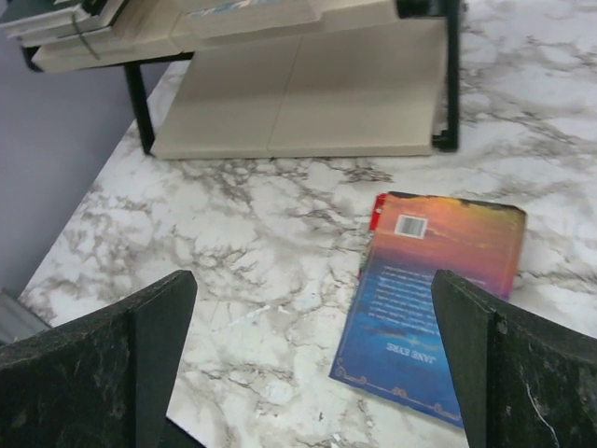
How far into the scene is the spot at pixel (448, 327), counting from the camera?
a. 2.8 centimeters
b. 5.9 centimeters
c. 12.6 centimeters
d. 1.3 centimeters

c

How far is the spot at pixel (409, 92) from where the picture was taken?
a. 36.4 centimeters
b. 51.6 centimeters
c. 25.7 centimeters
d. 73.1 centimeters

b

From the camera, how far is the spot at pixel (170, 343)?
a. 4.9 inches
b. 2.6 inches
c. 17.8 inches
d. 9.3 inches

a

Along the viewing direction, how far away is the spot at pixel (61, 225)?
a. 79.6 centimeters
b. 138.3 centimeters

a

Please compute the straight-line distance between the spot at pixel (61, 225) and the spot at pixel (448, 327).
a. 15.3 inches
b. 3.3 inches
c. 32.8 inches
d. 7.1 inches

c

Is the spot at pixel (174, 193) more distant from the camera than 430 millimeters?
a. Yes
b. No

a

